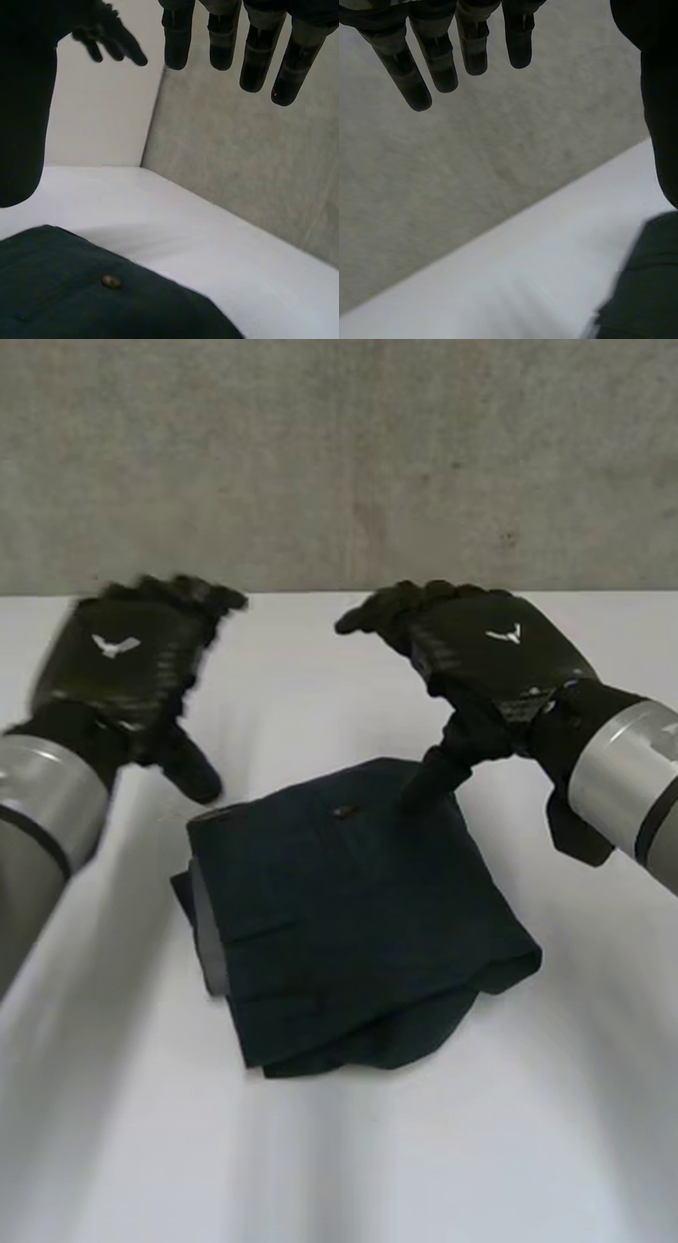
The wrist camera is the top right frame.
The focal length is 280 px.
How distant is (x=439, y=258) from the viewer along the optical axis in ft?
2.111

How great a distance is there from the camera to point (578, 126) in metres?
0.750

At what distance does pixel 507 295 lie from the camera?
39.5 centimetres

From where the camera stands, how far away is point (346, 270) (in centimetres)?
58.6

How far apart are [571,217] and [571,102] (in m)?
0.348

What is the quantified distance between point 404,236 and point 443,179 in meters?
0.149

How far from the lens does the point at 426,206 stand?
2.076 ft

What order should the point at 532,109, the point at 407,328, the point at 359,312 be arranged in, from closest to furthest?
the point at 407,328 → the point at 359,312 → the point at 532,109

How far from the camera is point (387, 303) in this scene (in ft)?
1.801

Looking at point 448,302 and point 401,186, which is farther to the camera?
point 401,186

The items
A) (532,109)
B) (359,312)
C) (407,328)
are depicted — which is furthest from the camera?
(532,109)

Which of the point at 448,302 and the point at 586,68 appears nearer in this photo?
the point at 448,302

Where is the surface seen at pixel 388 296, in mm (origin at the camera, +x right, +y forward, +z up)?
(-242, 575, -259)

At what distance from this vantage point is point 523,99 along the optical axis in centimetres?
69.7

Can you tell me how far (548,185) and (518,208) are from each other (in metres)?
0.102

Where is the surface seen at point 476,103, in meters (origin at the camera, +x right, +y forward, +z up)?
(-0.073, 0.661, 0.156)

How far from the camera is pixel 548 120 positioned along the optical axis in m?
0.722

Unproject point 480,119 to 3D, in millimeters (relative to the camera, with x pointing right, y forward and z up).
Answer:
(-65, 665, 118)

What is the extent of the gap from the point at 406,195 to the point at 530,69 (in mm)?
424

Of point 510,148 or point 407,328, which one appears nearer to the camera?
point 407,328

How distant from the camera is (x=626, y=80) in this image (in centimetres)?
80.0

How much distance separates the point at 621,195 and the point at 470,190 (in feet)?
1.111

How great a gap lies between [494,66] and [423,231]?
16.44 inches
